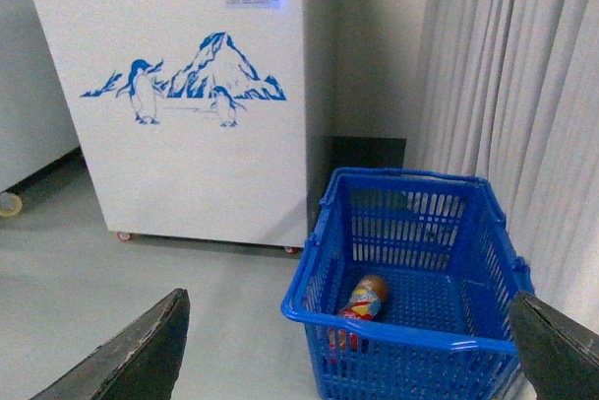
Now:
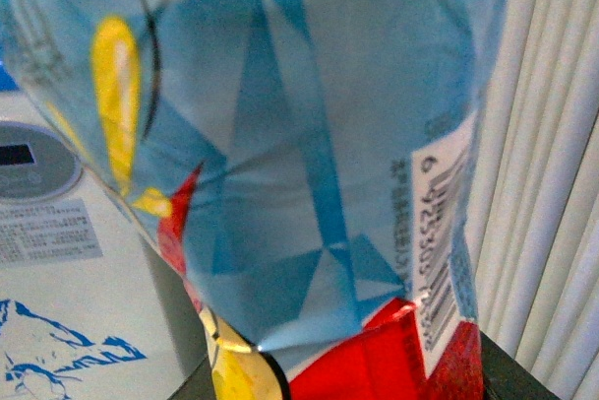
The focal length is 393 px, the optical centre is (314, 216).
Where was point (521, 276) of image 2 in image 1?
out of view
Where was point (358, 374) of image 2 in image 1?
out of view
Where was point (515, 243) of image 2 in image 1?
out of view
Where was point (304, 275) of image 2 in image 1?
out of view
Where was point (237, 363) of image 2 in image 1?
moved
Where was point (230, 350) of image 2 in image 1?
moved
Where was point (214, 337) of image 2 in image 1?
moved
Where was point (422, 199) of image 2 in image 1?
out of view
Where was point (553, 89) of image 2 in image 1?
out of view
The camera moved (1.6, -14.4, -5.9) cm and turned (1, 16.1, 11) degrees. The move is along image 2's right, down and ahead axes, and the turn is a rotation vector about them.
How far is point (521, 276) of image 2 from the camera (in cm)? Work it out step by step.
In image 1: out of view, so can't triangulate
Depth: about 47.7 cm
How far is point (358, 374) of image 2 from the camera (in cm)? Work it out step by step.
In image 1: out of view, so can't triangulate
Depth: about 6.0 cm
